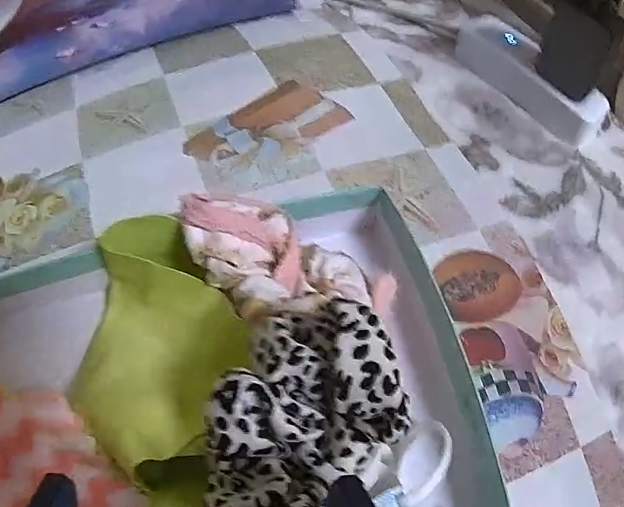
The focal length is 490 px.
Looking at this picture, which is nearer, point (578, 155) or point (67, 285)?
point (67, 285)

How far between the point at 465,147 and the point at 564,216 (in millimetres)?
73

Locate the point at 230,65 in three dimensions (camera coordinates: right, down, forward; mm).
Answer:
(-51, -135, 326)

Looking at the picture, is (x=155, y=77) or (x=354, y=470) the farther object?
(x=155, y=77)

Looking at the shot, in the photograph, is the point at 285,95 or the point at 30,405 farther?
the point at 285,95

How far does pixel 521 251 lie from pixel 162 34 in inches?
11.65

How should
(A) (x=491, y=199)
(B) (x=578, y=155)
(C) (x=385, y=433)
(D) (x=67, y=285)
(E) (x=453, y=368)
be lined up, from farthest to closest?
(B) (x=578, y=155), (A) (x=491, y=199), (D) (x=67, y=285), (E) (x=453, y=368), (C) (x=385, y=433)

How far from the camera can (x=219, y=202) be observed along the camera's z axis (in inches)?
8.10

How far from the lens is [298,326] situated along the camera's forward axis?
0.527 feet

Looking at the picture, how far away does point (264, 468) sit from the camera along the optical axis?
0.468 feet

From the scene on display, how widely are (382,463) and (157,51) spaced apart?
32.1 cm

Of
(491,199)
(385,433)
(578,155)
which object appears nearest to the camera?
(385,433)

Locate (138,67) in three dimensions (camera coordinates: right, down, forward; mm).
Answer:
(-120, -144, 331)

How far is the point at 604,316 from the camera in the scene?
235 mm

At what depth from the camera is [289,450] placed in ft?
0.484

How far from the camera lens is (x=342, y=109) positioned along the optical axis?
0.304m

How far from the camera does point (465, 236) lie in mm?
256

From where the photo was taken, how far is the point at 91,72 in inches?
13.11

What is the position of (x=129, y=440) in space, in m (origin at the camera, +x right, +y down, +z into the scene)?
(-0.064, 0.066, 0.155)

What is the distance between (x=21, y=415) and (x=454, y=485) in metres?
0.174

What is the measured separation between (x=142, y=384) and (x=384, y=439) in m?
0.101

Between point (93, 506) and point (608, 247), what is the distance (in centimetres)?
30.0

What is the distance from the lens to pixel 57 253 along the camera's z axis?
0.795 ft
